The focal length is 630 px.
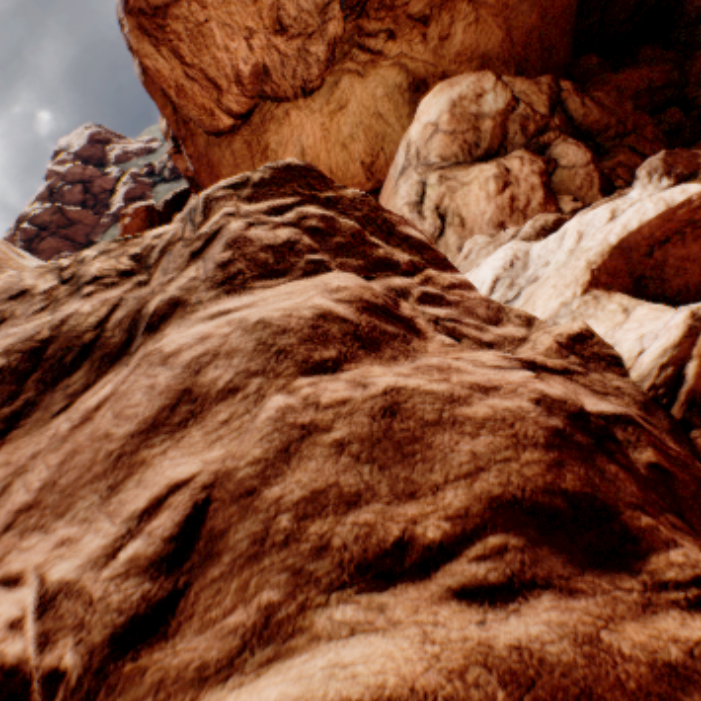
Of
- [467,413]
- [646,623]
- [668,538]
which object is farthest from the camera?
[467,413]

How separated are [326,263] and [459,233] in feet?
38.1

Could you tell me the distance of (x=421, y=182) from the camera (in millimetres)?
23658

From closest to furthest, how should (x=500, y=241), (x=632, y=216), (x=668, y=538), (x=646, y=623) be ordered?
(x=646, y=623), (x=668, y=538), (x=632, y=216), (x=500, y=241)

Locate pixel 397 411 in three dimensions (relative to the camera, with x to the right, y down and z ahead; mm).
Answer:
(609, 690, 7955)

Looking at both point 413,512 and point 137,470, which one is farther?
point 137,470

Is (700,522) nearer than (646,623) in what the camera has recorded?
No

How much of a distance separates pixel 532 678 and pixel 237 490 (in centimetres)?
352

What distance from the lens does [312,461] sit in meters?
7.61

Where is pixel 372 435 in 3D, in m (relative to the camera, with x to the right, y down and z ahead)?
(0.29, 0.93, 7.70)

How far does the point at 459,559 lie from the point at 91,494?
461 centimetres

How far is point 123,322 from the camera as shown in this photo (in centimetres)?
1238

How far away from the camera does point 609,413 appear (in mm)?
9093

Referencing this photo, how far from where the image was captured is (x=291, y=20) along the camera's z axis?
2683cm

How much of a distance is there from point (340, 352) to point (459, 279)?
17.3 feet

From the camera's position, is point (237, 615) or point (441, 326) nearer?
point (237, 615)

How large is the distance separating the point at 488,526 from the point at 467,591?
0.68 m

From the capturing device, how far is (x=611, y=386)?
10056 millimetres

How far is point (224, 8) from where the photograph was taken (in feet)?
85.8

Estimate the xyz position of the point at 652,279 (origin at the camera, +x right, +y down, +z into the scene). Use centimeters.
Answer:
(599, -142, 1195)

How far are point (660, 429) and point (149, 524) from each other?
7.13 m

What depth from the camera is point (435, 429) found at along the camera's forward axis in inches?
304

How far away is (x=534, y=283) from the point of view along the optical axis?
545 inches
